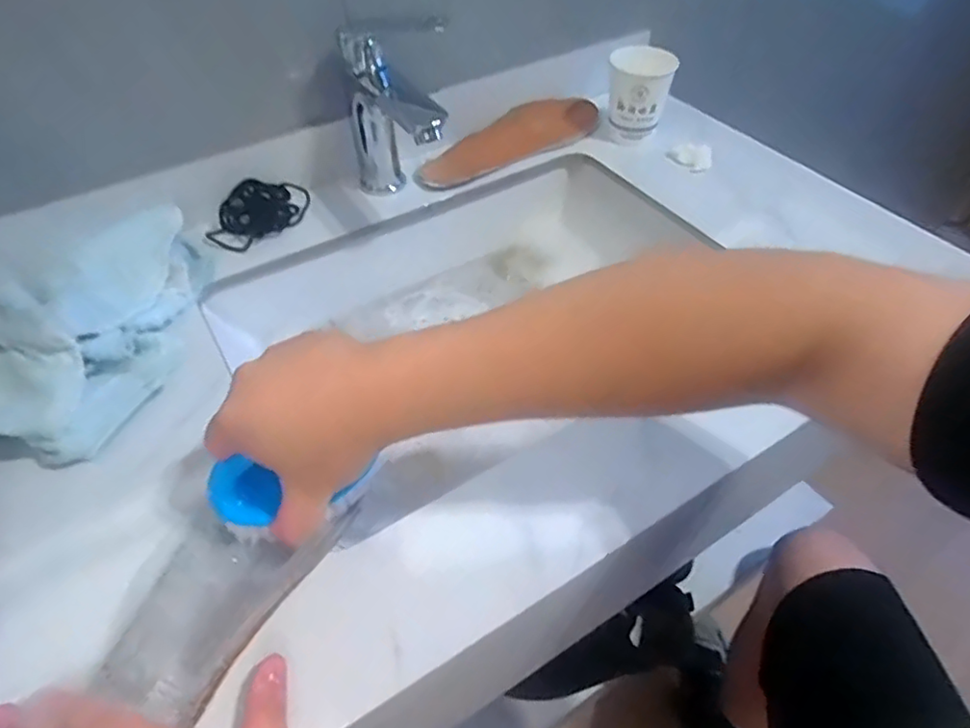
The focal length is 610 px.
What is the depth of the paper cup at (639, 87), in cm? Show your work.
Edge pixels: (638, 44), (638, 140)
Actual span ≈ 11.0 cm
Span in pixels = 140 − 44 = 96 px
Depth = focal length × actual span / span in pixels = 610 × 11.0 / 96 = 69.9 cm
